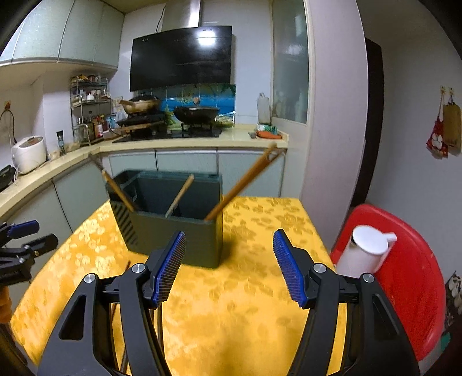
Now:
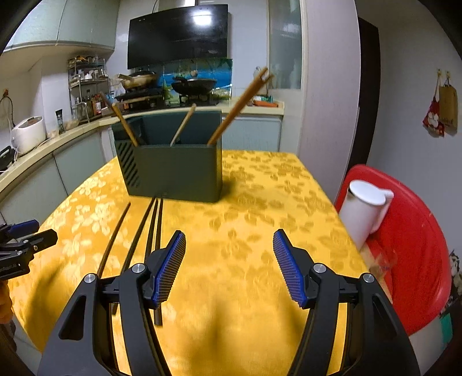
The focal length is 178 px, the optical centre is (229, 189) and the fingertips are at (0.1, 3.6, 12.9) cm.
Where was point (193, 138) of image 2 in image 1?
[192, 204]
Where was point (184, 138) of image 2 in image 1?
[182, 205]
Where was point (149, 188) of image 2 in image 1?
[148, 248]
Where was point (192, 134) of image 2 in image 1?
[191, 200]
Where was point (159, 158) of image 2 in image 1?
[156, 226]
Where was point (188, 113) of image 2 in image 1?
[187, 182]
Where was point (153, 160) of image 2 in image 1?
[151, 227]
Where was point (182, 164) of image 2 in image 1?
[181, 234]
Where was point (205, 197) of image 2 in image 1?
[205, 263]
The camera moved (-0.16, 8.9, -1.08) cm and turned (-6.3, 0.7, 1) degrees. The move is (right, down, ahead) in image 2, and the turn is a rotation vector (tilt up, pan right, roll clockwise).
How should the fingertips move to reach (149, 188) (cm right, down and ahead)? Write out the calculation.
Same point in image 1: (148, 248)
Lens distortion: too large to triangulate
Depth ≈ 33.6 cm
Right of the camera ≈ -16.2 cm
Down from the camera ≈ -0.2 cm
From the fingertips = (right, down, depth) − fingertips = (-16.2, -0.2, 33.6) − (0.1, 3.6, 12.9) = (-16.3, -3.8, 20.7) cm
Between the fingers? no
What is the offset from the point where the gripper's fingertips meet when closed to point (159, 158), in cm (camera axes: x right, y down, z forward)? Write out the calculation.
Same point in image 1: (156, 226)
Lens distortion: too large to triangulate
Depth ≈ 29.5 cm
Right of the camera ≈ -12.4 cm
Down from the camera ≈ -5.5 cm
From the fingertips = (right, down, depth) − fingertips = (-12.4, -5.5, 29.5) − (0.1, 3.6, 12.9) = (-12.5, -9.1, 16.6) cm
Between the fingers? no
